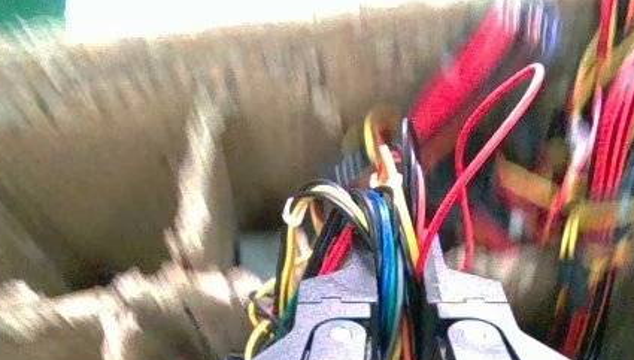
Please identify which of the point at (345, 64) and the point at (604, 114) is nearest the camera.
the point at (604, 114)
Would you say the point at (54, 99) is behind the point at (491, 311), depth-wise, from the camera's view?
yes
What's the z-distance of the point at (463, 118) from the camera? Roughly is fine.
243 millimetres
